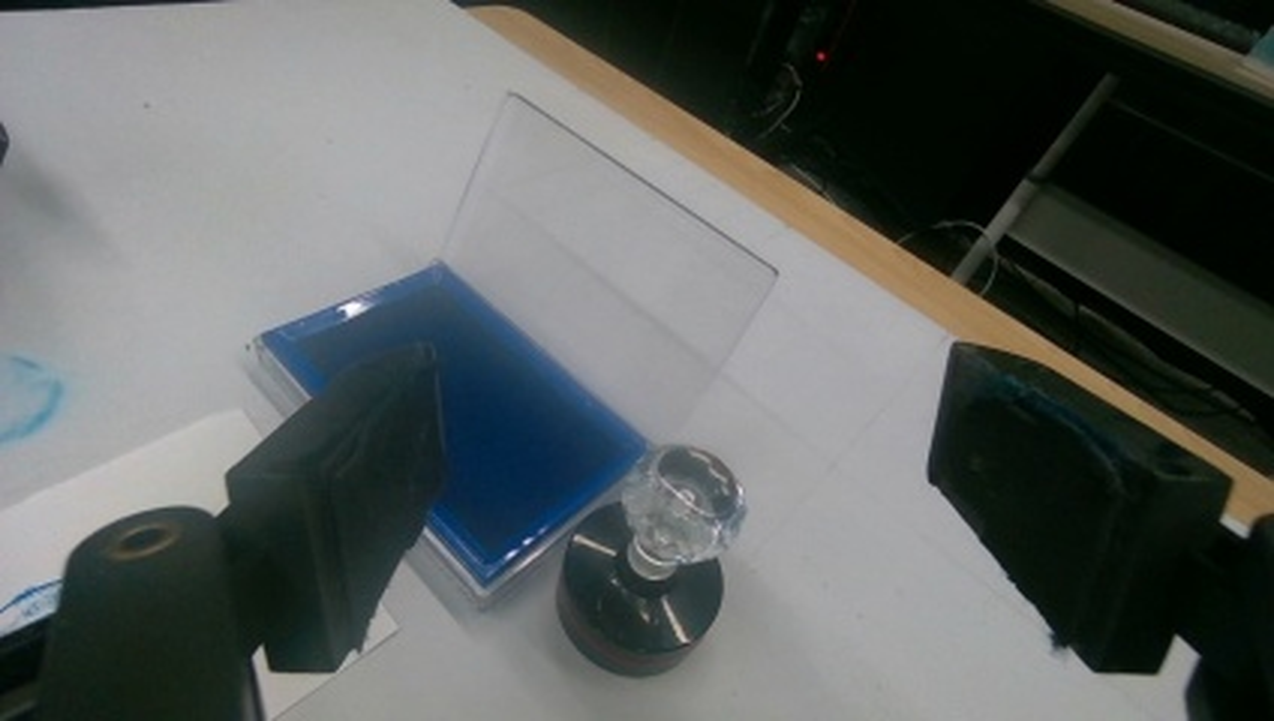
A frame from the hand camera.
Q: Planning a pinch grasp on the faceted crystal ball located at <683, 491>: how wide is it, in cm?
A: 3.2 cm
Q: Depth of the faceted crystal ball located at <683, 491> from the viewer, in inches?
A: 6.8 in
